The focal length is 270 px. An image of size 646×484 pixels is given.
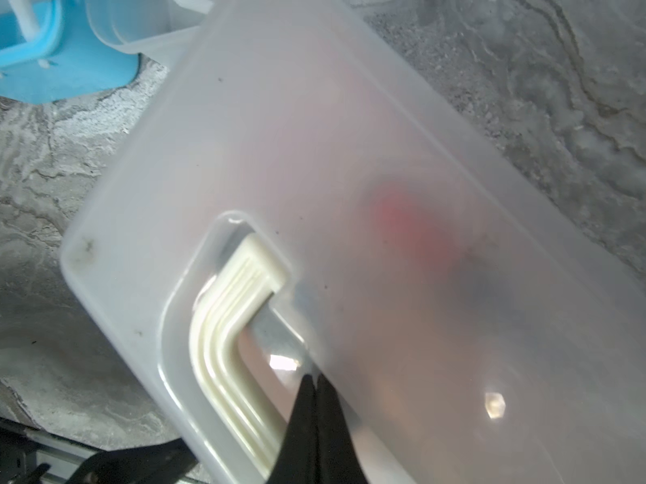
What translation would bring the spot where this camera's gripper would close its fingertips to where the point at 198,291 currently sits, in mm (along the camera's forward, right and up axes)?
(-5, -42, 34)

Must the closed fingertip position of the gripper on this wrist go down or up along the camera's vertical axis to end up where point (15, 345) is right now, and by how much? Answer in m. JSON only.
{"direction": "down", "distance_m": 0.051}

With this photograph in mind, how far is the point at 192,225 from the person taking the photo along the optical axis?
0.293 feet

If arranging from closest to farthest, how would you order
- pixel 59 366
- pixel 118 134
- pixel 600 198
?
pixel 600 198
pixel 118 134
pixel 59 366

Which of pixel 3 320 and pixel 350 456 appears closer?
pixel 350 456

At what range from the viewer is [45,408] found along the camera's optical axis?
282mm

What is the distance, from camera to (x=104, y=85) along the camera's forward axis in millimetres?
224

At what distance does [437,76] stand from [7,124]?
0.401m

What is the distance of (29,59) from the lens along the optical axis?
18.2 centimetres

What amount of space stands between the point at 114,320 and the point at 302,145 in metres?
0.084

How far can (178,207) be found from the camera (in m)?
0.089

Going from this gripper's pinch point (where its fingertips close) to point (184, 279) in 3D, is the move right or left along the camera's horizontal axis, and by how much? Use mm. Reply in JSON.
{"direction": "left", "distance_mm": 46}

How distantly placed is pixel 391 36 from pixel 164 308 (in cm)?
20.2

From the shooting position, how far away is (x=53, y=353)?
27.2cm

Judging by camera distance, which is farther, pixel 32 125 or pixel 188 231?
pixel 32 125

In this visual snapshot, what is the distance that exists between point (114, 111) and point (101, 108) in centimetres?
1.7

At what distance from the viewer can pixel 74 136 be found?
0.810ft

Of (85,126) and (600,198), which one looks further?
(85,126)

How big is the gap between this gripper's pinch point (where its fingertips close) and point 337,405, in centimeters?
1.9

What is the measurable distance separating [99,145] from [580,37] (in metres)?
0.366

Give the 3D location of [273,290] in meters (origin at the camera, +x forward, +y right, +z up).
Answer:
(0.079, -0.014, -0.013)

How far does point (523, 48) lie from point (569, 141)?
6.1cm

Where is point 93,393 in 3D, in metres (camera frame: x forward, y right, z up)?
(0.268, -0.229, -0.140)

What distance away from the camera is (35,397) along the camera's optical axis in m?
0.283

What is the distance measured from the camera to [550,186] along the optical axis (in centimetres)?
17.2

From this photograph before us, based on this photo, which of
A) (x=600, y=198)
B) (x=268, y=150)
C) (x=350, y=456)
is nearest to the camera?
(x=350, y=456)

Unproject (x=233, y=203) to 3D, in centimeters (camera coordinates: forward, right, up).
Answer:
(8.9, -2.9, 1.2)
